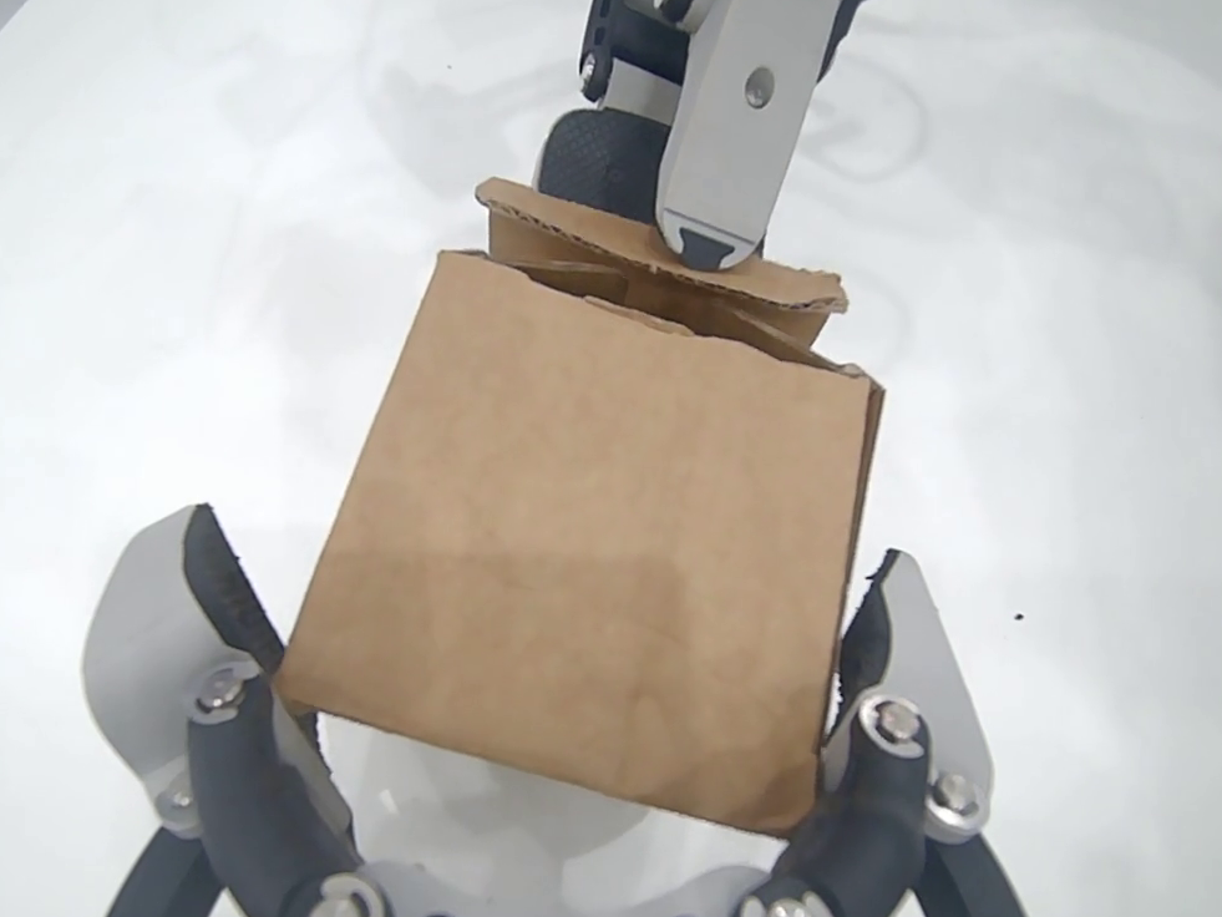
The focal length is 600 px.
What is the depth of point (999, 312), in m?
0.218
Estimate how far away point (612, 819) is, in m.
0.154
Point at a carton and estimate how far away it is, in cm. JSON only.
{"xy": [593, 560], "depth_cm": 9.0}
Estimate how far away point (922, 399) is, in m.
0.203
